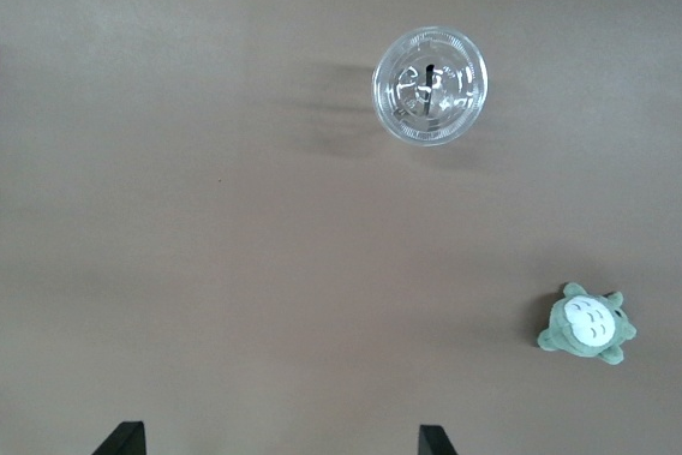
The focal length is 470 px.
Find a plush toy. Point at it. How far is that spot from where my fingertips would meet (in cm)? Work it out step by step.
Where the fingertips would meet: at (287, 436), depth: about 16.4 cm
Plush toy: at (591, 325), depth: about 54.3 cm
Ahead = object depth - fingertip depth = 54.3 - 16.4 = 37.9 cm
Right of the fingertips: about 33.3 cm
Down from the fingertips: about 0.9 cm
Distance = sqrt(ahead^2 + right^2 + down^2) = sqrt(37.9^2 + 33.3^2 + 0.9^2) = 50.5 cm
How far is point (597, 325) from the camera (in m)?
0.54
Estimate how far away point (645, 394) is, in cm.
63.7
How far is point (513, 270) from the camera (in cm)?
59.4
